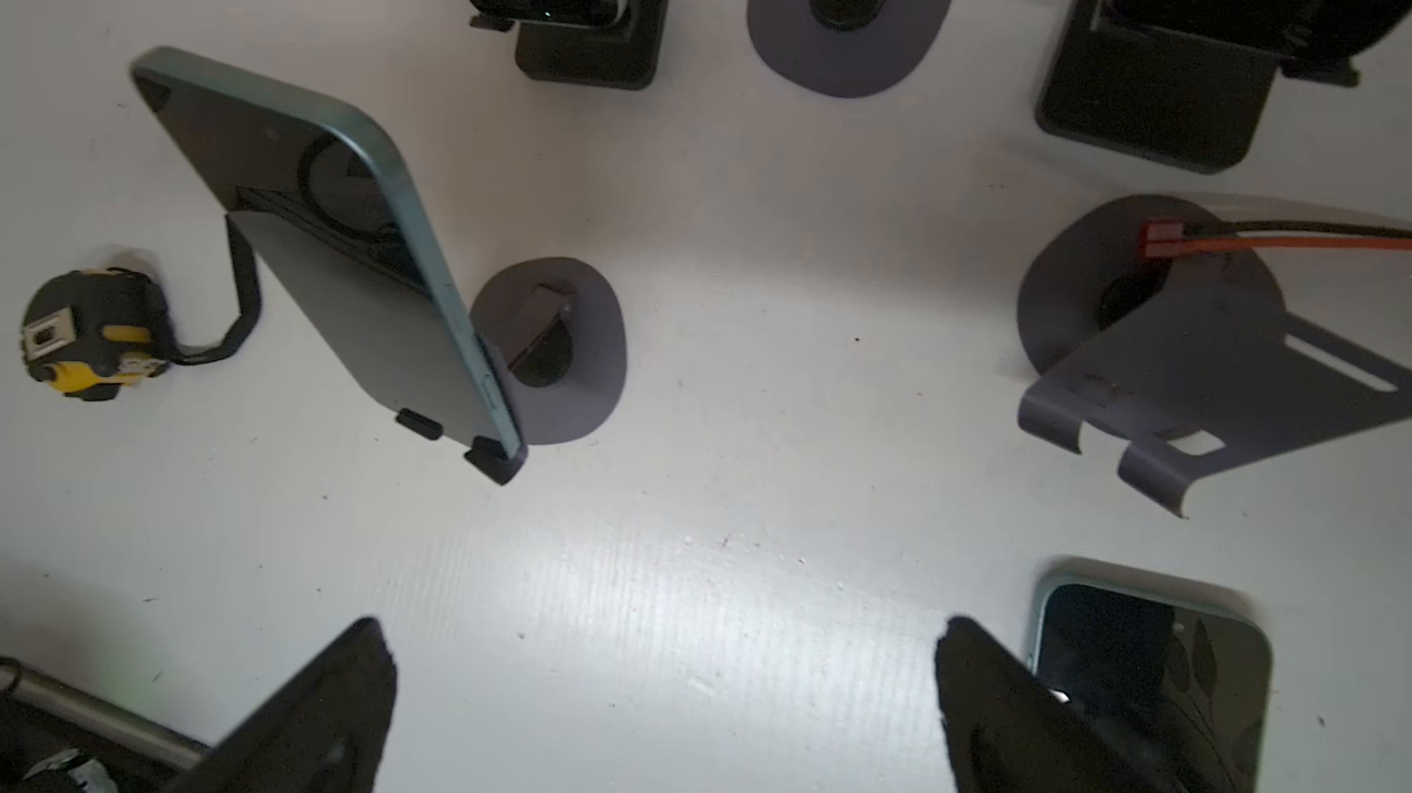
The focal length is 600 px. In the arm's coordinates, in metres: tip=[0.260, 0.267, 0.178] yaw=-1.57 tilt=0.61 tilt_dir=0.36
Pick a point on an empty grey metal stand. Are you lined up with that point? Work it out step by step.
Empty grey metal stand: pixel (1214, 384)
Going straight down, the gripper lands at: (752, 472)
Gap right in the picture ~ 0.135 m
Gap up in the picture ~ 0.037 m
Picture right, in the arm's axes = (cos(yaw), sin(yaw)) = (cos(-1.57), sin(-1.57)) = (0.001, -1.000)
Picture up, in the arm's axes = (-sin(yaw), cos(yaw)) = (1.000, 0.001)
Move = gap right * picture right + gap up * picture up = 0.135 * (0.001, -1.000) + 0.037 * (1.000, 0.001) = (0.037, -0.135) m
Target = tip + move = (0.260, 0.267) + (0.037, -0.135) = (0.297, 0.132) m
Distance to move = sqrt(0.037**2 + (-0.135)**2) = 0.140 m
Lined up (within 0.02 m)? 0.140 >= 0.02, so no
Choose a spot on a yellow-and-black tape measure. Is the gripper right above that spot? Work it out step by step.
Yellow-and-black tape measure: pixel (85, 337)
Going straight down, the gripper lands at: (752, 472)
Gap right in the picture ~ -0.345 m
Gap up in the picture ~ 0.058 m
Picture right, in the arm's axes = (cos(yaw), sin(yaw)) = (cos(-1.57), sin(-1.57)) = (0.001, -1.000)
Picture up, in the arm's axes = (-sin(yaw), cos(yaw)) = (1.000, 0.001)
Move = gap right * picture right + gap up * picture up = -0.345 * (0.001, -1.000) + 0.058 * (1.000, 0.001) = (0.058, 0.345) m
Target = tip + move = (0.260, 0.267) + (0.058, 0.345) = (0.318, 0.612) m
Distance to move = sqrt(0.058**2 + 0.345**2) = 0.350 m
Lined up (within 0.02 m)? 0.350 >= 0.02, so no
